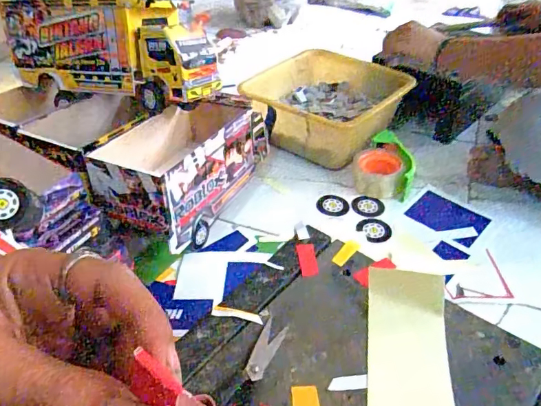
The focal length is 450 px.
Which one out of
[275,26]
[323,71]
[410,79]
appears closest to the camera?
[410,79]

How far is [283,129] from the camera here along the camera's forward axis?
0.798m

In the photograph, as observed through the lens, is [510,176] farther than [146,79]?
Yes

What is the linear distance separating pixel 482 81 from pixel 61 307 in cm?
83.0

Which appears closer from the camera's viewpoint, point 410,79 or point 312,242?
point 312,242

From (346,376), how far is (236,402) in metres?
0.084

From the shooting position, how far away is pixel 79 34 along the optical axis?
0.634m

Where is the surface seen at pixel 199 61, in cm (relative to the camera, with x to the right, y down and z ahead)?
(-10.0, -19.8, 63.1)

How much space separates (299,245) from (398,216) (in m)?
0.356

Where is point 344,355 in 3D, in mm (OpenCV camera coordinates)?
(57, 118, 353)

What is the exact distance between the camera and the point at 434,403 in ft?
1.068

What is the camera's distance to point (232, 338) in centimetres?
36.5

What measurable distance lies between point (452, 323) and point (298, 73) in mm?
656

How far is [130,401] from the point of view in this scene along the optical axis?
16.0cm

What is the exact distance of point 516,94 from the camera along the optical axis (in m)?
0.803

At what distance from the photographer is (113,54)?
62.9 centimetres

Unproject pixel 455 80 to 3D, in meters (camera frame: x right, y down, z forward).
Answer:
(0.337, -0.223, 0.829)

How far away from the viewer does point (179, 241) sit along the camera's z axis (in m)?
0.611

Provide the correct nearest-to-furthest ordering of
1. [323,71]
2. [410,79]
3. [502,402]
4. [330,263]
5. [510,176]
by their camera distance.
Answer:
[502,402] → [330,263] → [510,176] → [410,79] → [323,71]

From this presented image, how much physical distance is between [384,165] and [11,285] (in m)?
0.657

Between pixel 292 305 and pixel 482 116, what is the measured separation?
63.7 centimetres

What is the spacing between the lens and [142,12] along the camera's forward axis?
60.0 cm

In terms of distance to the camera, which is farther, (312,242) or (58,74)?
(58,74)
